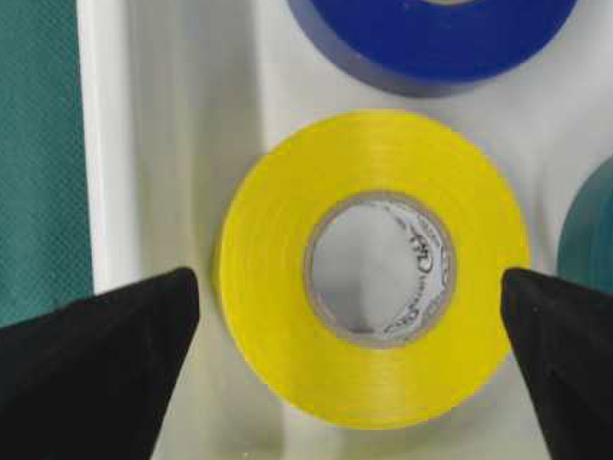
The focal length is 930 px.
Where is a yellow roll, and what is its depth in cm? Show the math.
Location: (406, 159)
Edges: (333, 422), (404, 113)
Size in the image = √((404 − 333)² + (422 − 113)²) = 317 px
Real size ≈ 7.2 cm
Distance from the camera = focal length × real size / size in the image = 930 × 7.2 / 317 = 21.1 cm
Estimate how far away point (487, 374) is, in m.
0.218
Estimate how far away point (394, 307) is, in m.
0.235
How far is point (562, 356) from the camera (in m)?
0.126
